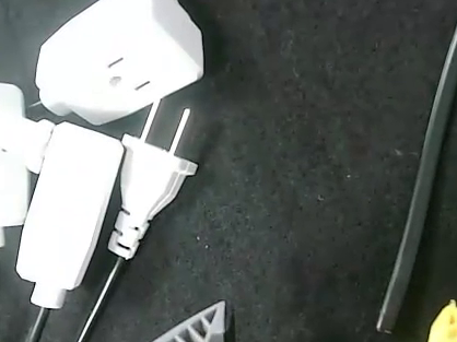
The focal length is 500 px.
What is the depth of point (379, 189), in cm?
14.4
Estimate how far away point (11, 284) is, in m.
0.195
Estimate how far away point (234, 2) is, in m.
0.172
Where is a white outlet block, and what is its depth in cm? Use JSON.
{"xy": [119, 52], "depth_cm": 15.4}
